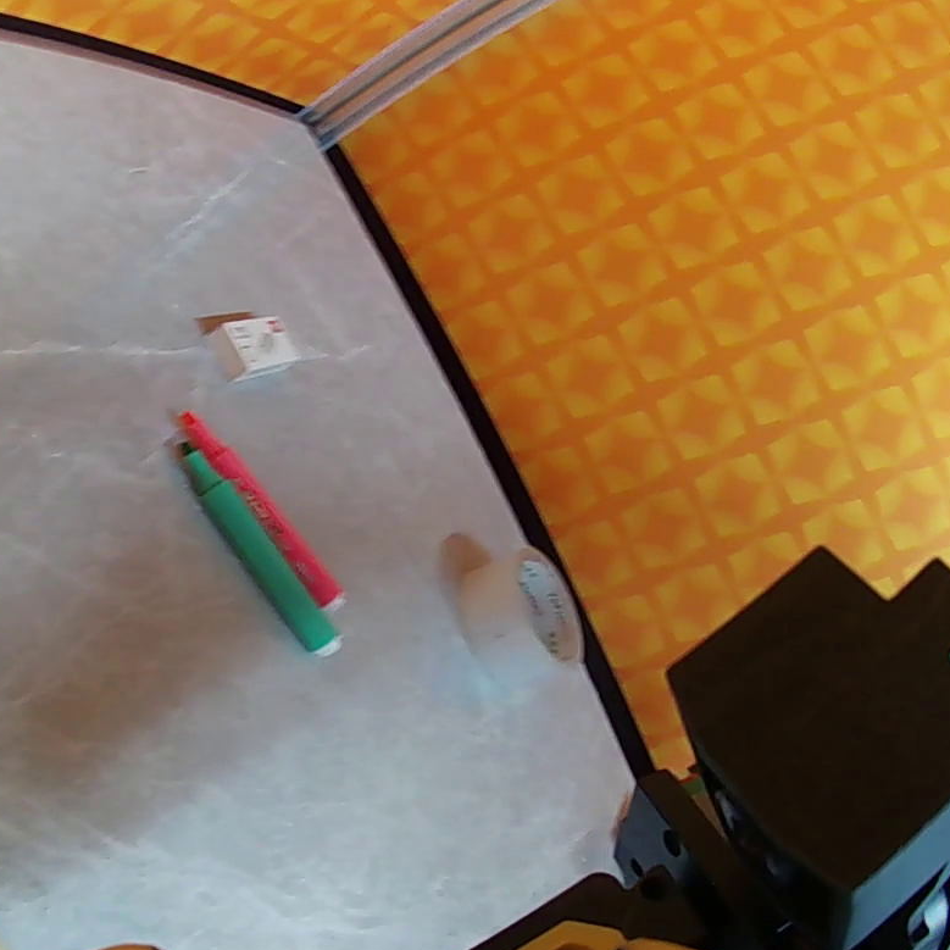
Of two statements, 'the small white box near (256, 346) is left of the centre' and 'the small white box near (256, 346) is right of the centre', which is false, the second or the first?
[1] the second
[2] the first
[1]
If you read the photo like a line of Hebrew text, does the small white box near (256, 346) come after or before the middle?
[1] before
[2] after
[2]
